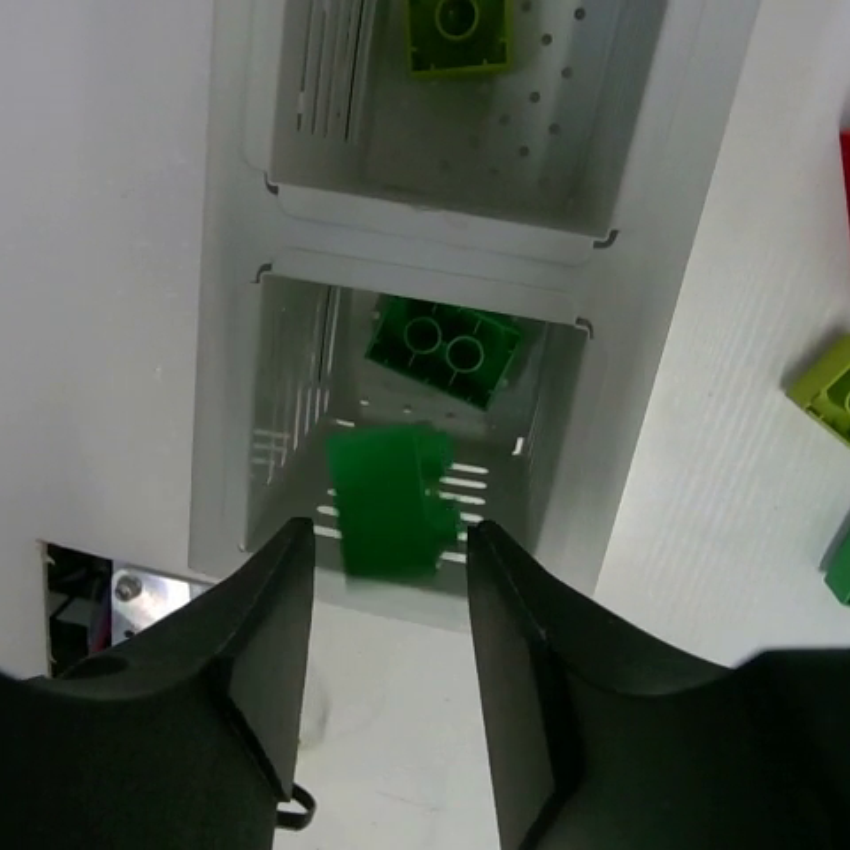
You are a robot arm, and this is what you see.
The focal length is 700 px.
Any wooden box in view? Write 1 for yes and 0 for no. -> 0
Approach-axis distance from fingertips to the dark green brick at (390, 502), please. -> 0.6 centimeters
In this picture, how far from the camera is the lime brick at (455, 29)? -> 21.3 centimeters
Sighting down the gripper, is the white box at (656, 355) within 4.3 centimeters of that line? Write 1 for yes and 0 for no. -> 0
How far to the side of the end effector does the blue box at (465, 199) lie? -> can't see any blue box
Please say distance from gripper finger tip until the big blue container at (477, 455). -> no big blue container visible
